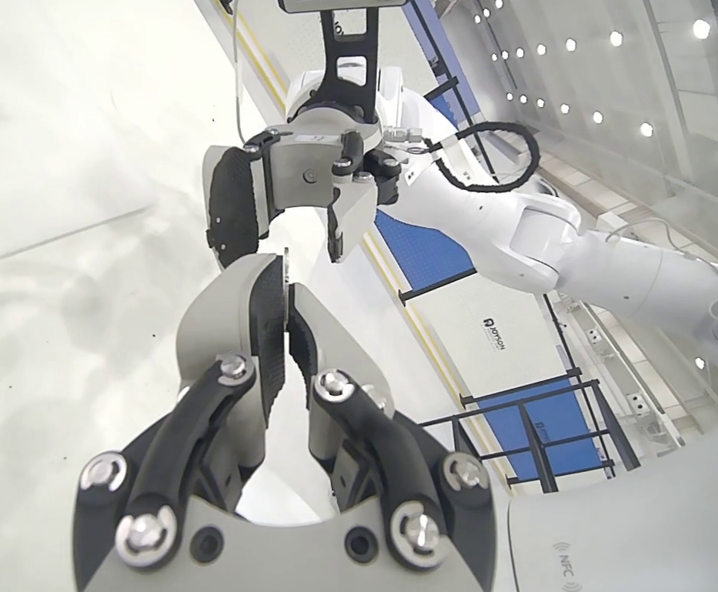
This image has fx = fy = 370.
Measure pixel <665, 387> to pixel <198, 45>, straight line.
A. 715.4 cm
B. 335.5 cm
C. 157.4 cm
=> A.
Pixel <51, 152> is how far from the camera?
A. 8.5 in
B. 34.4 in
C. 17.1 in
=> A.
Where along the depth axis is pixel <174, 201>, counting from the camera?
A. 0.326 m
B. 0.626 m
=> A.
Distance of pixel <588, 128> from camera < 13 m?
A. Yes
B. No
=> A.
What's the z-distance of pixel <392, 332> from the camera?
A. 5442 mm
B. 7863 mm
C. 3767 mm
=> C.
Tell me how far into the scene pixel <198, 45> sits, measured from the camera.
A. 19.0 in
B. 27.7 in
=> A.
